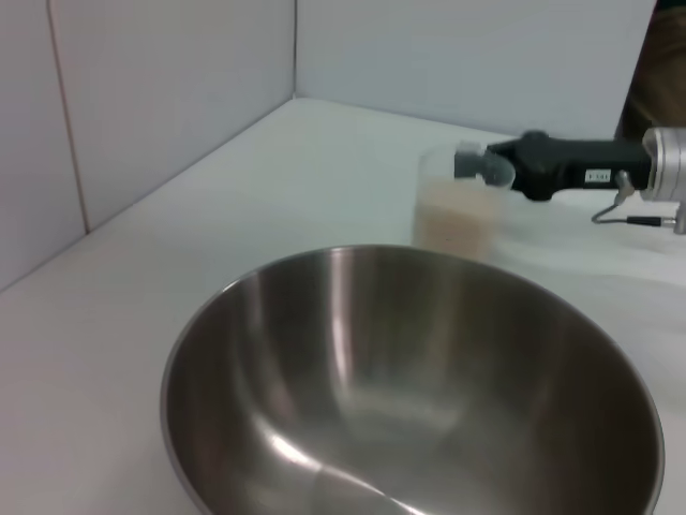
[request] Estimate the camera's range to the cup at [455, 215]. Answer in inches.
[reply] Estimated at 19.3 inches.
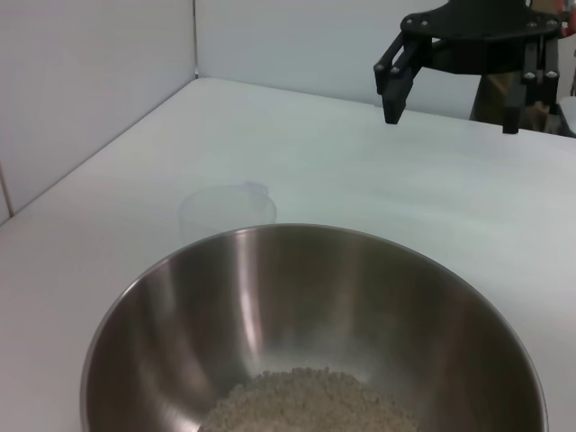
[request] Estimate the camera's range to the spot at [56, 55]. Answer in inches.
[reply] Estimated at 20.2 inches.
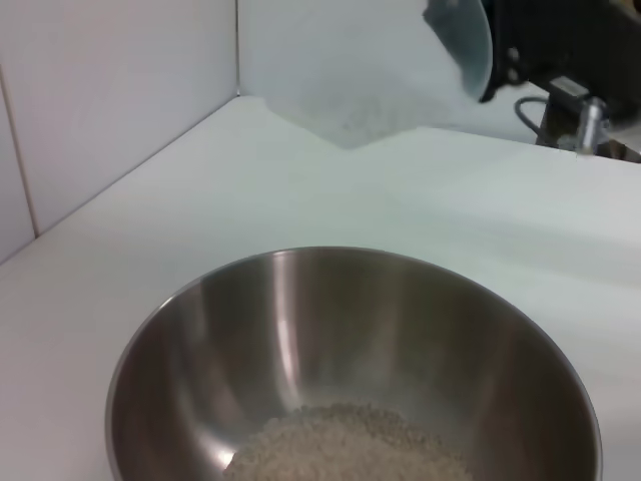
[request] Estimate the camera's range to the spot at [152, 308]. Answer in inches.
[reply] Estimated at 18.1 inches.
